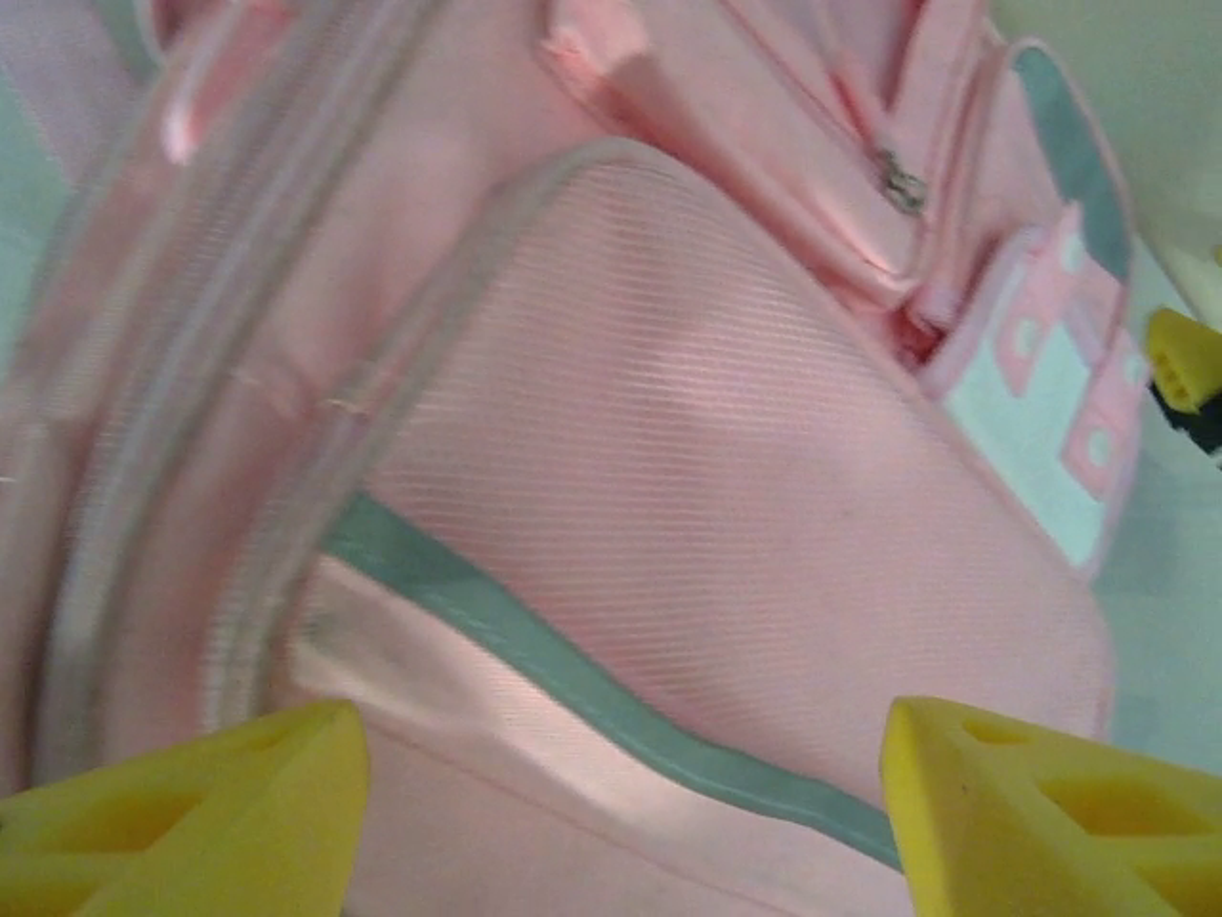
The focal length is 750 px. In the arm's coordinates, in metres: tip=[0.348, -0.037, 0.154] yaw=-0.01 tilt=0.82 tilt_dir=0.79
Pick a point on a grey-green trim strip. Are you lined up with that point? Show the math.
Grey-green trim strip: pixel (371, 539)
Going straight down, the gripper lands at: (518, 699)
Error right in the picture ≈ -0.023 m
Error up in the picture ≈ 0.026 m
Picture right, in the arm's axes = (cos(yaw), sin(yaw)) = (cos(-0.01), sin(-0.01)) = (1.000, -0.010)
Picture up, in the arm's axes = (-sin(yaw), cos(yaw)) = (0.010, 1.000)
Move = error right × picture right + error up × picture up = -0.023 × (1.000, -0.010) + 0.026 × (0.010, 1.000) = (-0.023, 0.026) m
Target = tip + move = (0.348, -0.037) + (-0.023, 0.026) = (0.325, -0.011) m
Distance to move = √((-0.023)² + 0.026²) = 0.035 m
Lined up (within 0.02 m)? 0.035 ≥ 0.02, so no
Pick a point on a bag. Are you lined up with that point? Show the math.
Bag: pixel (482, 415)
Going straight down, the gripper lands at: (518, 699)
Error right in the picture ≈ -0.006 m
Error up in the picture ≈ 0.044 m
Picture right, in the arm's axes = (cos(yaw), sin(yaw)) = (cos(-0.01), sin(-0.01)) = (1.000, -0.010)
Picture up, in the arm's axes = (-sin(yaw), cos(yaw)) = (0.010, 1.000)
Move = error right × picture right + error up × picture up = -0.006 × (1.000, -0.010) + 0.044 × (0.010, 1.000) = (-0.006, 0.044) m
Target = tip + move = (0.348, -0.037) + (-0.006, 0.044) = (0.342, 0.007) m
Distance to move = √((-0.006)² + 0.044²) = 0.044 m
Lined up (within 0.02 m)? 0.044 ≥ 0.02, so no
